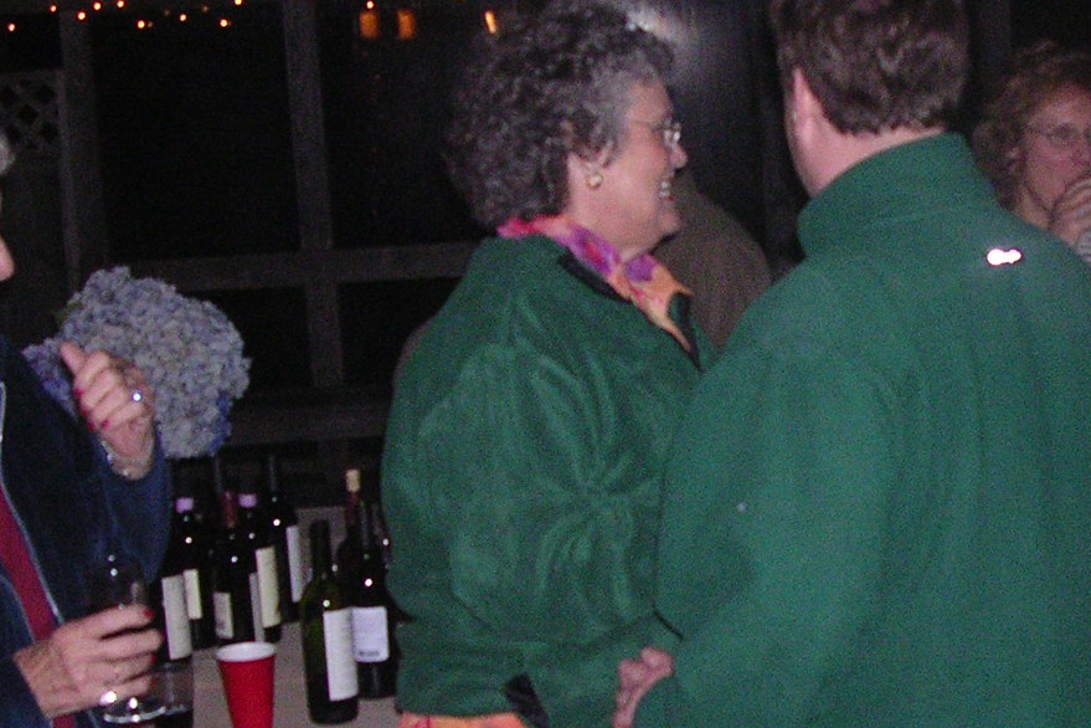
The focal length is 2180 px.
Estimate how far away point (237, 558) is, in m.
3.765
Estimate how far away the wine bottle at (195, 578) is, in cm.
395.4
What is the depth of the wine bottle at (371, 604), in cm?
340.2
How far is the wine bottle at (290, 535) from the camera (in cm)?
408.2
